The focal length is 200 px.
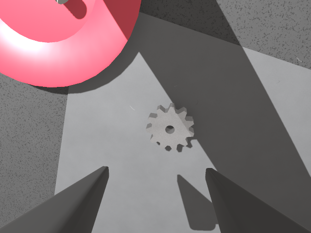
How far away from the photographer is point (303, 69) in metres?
0.186

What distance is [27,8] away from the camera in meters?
0.186

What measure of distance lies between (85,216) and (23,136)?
208 mm

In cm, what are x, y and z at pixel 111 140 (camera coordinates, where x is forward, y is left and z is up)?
(23.6, 5.2, -2.8)

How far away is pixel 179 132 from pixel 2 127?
216 mm

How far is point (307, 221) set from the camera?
25.3cm

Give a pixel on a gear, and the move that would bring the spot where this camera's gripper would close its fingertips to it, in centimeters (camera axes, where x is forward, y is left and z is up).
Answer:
[167,133], offset (7.9, -1.1, 1.9)

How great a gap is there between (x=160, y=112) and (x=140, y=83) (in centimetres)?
3.6

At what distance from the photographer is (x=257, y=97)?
20.0 centimetres

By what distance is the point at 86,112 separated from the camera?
0.739 feet

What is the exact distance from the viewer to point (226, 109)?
208 mm

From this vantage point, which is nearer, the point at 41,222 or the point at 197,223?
the point at 41,222

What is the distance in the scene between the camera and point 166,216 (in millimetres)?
274

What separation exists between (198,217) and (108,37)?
24.5 cm

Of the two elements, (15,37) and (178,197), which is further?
(178,197)

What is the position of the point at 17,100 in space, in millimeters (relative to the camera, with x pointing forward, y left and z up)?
(230, 158, 19)

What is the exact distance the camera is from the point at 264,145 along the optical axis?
0.719ft
